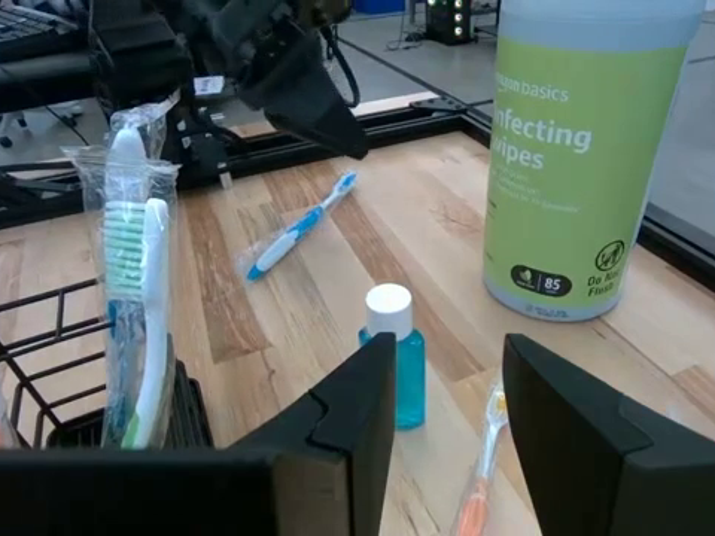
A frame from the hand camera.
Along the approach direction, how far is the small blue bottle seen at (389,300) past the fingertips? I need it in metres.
0.119 metres

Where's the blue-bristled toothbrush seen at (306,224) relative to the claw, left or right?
left

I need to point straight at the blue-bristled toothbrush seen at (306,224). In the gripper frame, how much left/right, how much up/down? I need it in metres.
left by 0.103 metres and down by 0.065 metres

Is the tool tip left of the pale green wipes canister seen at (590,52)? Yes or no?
yes

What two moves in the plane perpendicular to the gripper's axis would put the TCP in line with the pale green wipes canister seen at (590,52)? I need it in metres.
right by 0.083 metres and up by 0.073 metres

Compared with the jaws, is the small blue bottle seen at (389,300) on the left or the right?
left

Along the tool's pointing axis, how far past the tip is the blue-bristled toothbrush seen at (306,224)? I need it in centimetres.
34.8 centimetres

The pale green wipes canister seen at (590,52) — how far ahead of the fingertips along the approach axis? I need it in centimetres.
16.8 centimetres

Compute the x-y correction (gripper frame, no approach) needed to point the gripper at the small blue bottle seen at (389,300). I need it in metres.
left by 0.017 metres and down by 0.041 metres

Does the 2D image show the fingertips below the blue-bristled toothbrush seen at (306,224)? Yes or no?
yes

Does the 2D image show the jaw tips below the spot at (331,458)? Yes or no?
no

